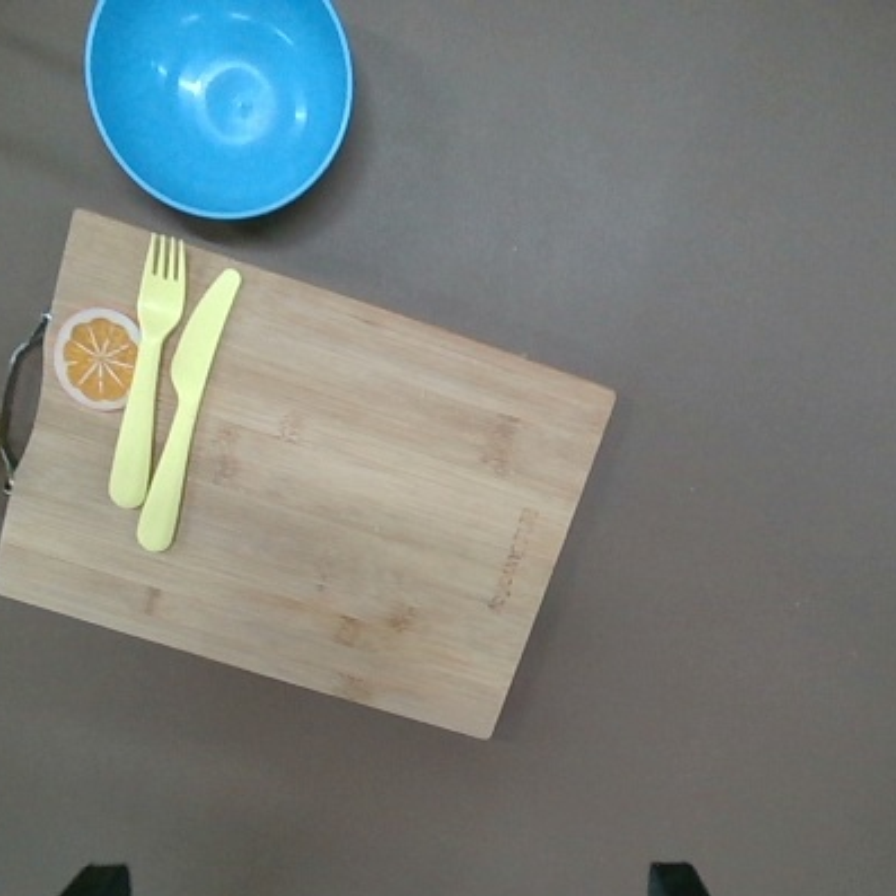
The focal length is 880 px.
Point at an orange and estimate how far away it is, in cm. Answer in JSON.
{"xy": [95, 344], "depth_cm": 49.9}
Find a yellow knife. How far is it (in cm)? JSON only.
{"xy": [192, 362], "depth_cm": 50.5}
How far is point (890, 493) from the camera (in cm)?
55.1
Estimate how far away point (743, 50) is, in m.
0.491
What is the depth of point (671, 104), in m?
0.496
